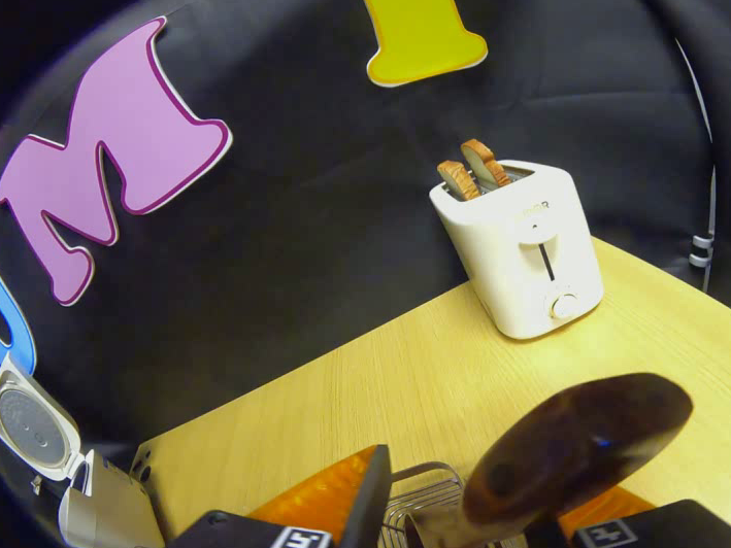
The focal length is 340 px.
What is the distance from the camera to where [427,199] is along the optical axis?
0.41 metres

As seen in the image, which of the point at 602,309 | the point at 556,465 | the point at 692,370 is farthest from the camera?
the point at 602,309

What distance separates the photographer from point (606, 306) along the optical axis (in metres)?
0.27

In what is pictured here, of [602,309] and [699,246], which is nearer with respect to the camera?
[602,309]

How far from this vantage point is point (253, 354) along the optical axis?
1.560ft

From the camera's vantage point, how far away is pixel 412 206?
0.41m

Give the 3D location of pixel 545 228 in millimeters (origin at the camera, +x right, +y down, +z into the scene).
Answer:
(140, -45, 233)

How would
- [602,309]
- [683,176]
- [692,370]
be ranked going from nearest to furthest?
[692,370]
[602,309]
[683,176]

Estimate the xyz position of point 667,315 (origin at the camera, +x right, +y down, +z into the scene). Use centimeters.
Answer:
(28.0, 3.7, 21.5)

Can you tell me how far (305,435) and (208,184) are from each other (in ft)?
1.14

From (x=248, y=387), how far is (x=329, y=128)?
0.46 metres

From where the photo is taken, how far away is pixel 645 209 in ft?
1.19

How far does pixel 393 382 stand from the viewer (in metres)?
0.36

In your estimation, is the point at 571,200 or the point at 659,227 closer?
the point at 571,200

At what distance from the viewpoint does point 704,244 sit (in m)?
0.34

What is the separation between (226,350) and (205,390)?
0.12 meters

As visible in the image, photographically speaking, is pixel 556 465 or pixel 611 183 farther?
pixel 611 183

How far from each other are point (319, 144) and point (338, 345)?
1.051 feet

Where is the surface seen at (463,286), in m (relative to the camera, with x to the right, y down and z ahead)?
(0.139, 0.020, 0.461)

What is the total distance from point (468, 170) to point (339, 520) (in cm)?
41.4

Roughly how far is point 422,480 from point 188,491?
1.394 ft

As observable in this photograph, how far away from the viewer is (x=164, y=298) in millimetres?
388

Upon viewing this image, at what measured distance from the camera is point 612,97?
297mm
